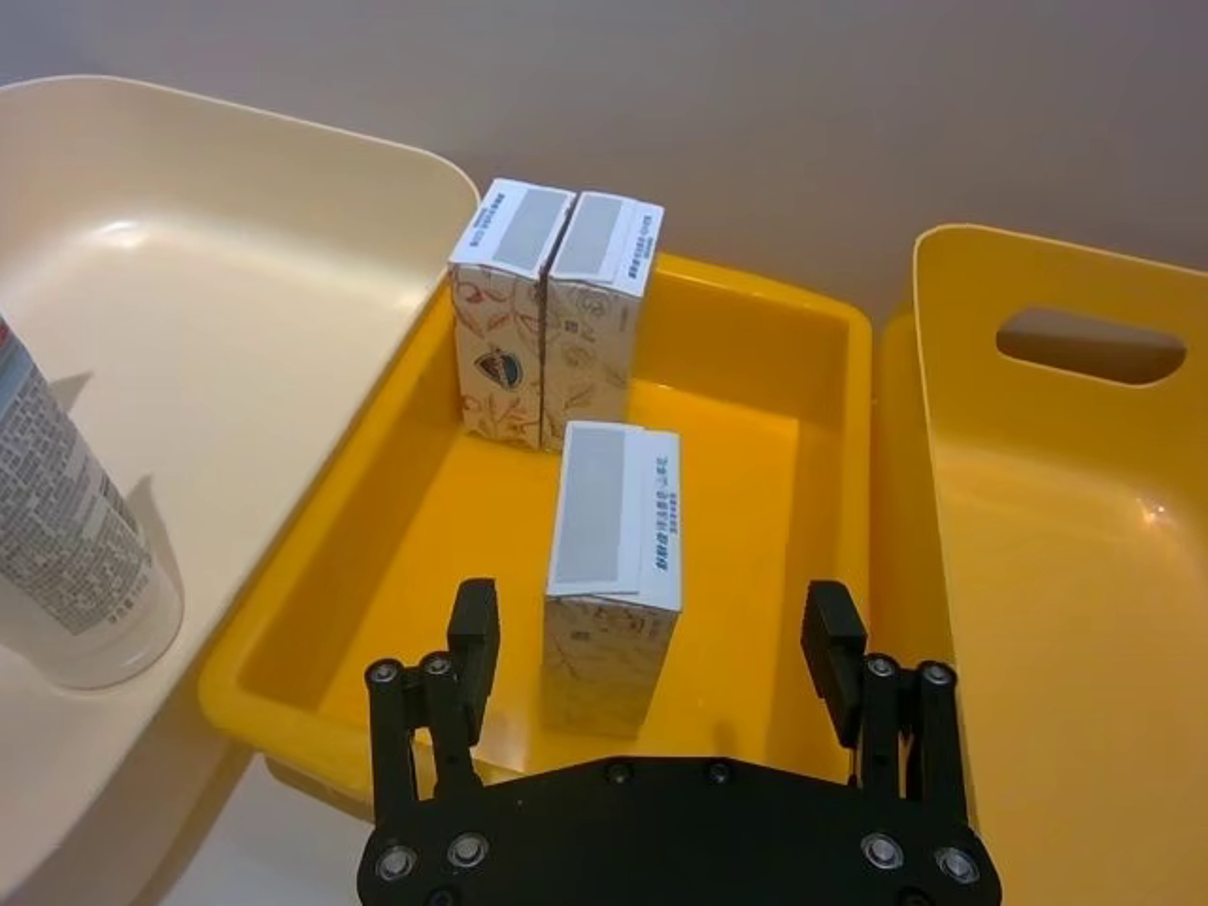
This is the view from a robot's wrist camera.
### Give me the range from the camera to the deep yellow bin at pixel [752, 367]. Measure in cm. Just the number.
36

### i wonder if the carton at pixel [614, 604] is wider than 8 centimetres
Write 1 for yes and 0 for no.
0

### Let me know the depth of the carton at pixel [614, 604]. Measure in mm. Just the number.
189

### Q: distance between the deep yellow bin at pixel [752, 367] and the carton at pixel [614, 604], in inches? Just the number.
8

